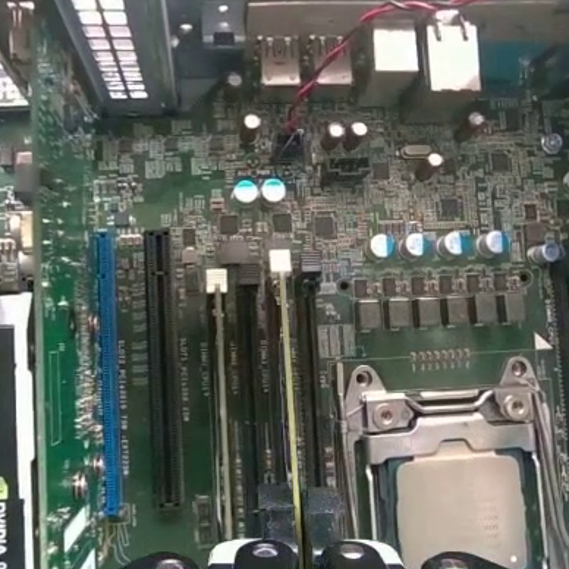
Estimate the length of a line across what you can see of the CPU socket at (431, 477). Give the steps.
Physical span ≈ 6.9 cm
Edges: (347, 482), (546, 472)
Span in the image = √((546 - 347)² + (482 - 472)²) = 199 px
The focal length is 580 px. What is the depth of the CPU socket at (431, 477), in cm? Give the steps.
Depth = focal length · physical span / span in the image = 580 · 6.9 / 199 = 20.1 cm
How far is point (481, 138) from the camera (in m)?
0.213
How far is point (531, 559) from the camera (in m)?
0.194
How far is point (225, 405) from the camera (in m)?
0.192
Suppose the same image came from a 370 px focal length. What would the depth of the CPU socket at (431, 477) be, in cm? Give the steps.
Depth = focal length · physical span / span in the image = 370 · 6.9 / 199 = 12.8 cm
